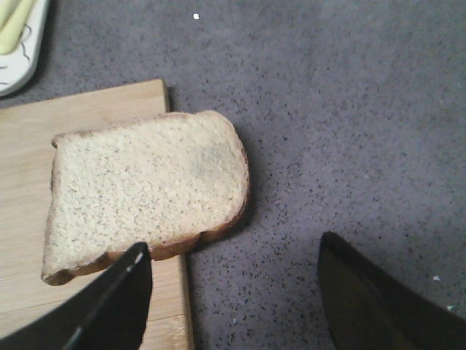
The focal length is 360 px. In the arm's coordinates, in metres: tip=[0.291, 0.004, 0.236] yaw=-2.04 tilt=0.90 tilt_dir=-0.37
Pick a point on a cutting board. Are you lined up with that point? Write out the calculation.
Cutting board: pixel (44, 146)
Where the gripper would land if it went straight down: (267, 321)
Offset right in the picture ≈ -0.174 m
Offset up in the picture ≈ 0.136 m
Picture right, in the arm's axes = (cos(yaw), sin(yaw)) = (cos(-2.04), sin(-2.04)) = (-0.452, -0.892)
Picture up, in the arm's axes = (-sin(yaw), cos(yaw)) = (0.892, -0.452)
Move = offset right × picture right + offset up × picture up = -0.174 × (-0.452, -0.892) + 0.136 × (0.892, -0.452) = (0.200, 0.094) m
Goal = tip + move = (0.291, 0.004) + (0.200, 0.094) = (0.491, 0.098) m
Length of the move = √(0.200² + 0.094²) = 0.221 m
Lined up (within 0.02 m)? 0.221 ≥ 0.02, so no
